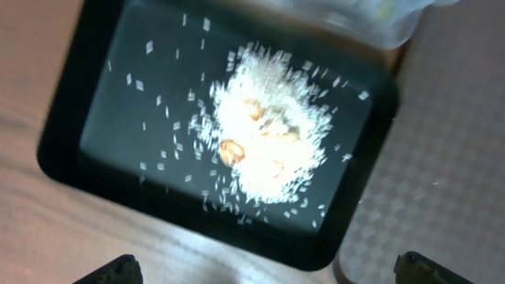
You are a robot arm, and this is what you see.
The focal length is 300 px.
so is the black tray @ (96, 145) left of the tool tip or what
Reply YES or NO. -> YES
How far is the black tray beyond where the jaws currently end, along the gripper axis? Roughly is fine. Don't use digits. -> nineteen centimetres
